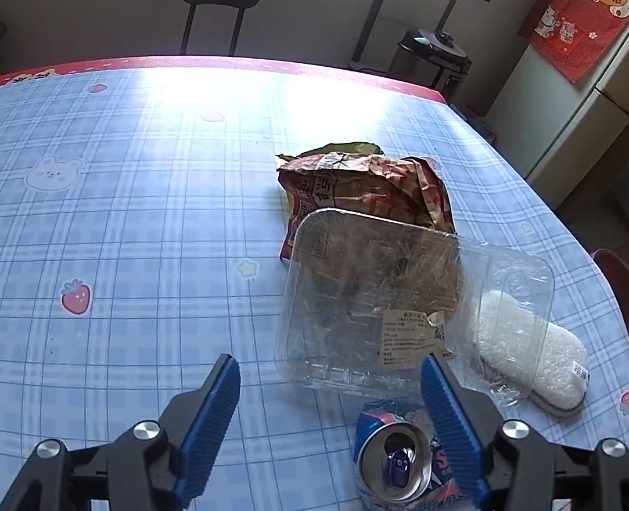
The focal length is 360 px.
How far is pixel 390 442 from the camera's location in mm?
185

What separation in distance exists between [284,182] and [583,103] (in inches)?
60.71

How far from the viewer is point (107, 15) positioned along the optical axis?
0.841 metres

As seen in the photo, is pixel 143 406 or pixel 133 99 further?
pixel 133 99

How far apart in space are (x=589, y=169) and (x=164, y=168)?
2014 mm

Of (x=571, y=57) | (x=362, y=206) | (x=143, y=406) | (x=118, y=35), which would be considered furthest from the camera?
(x=571, y=57)

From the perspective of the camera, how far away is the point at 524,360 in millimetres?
223

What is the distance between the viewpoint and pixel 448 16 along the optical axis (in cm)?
124.1

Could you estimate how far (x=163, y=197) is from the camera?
0.960ft

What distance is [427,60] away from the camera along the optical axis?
1.055 meters

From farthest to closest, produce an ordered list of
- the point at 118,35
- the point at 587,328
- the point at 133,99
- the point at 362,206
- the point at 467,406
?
1. the point at 118,35
2. the point at 133,99
3. the point at 587,328
4. the point at 362,206
5. the point at 467,406

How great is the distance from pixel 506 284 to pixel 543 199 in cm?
175.8

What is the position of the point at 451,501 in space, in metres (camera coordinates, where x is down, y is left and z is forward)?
(0.167, -0.091, 0.187)

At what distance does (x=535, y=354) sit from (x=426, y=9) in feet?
4.989

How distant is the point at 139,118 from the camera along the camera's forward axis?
351 millimetres

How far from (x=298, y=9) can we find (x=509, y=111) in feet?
3.642

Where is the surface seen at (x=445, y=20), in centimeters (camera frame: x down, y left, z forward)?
(-105.0, -56.2, 126.0)

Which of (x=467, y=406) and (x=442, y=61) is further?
(x=442, y=61)

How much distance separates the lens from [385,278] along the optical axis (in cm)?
23.2

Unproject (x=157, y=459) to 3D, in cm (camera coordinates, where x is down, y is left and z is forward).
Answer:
(4.2, 3.3, 6.1)

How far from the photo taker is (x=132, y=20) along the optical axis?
0.901 metres

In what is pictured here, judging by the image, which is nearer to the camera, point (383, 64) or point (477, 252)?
point (477, 252)

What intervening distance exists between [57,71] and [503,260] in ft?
2.041
